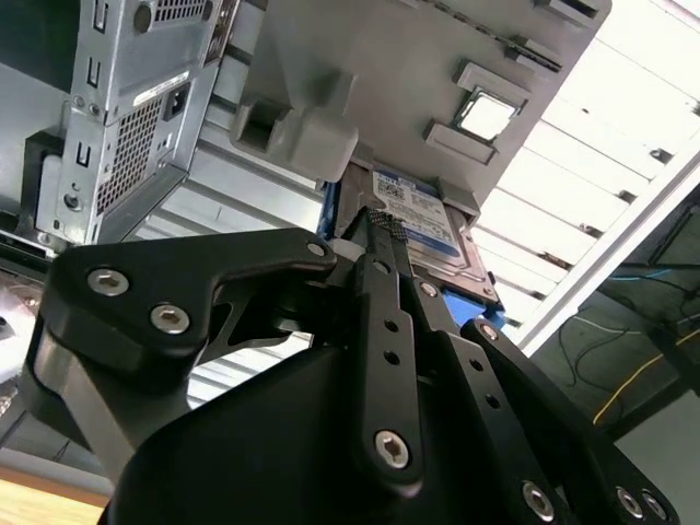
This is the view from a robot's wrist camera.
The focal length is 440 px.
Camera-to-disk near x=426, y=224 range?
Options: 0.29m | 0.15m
0.29m
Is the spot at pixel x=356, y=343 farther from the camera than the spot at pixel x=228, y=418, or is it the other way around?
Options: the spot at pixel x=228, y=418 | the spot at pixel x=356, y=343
the spot at pixel x=356, y=343
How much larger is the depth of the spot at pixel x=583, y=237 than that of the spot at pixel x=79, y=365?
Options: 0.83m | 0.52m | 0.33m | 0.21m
0.33m
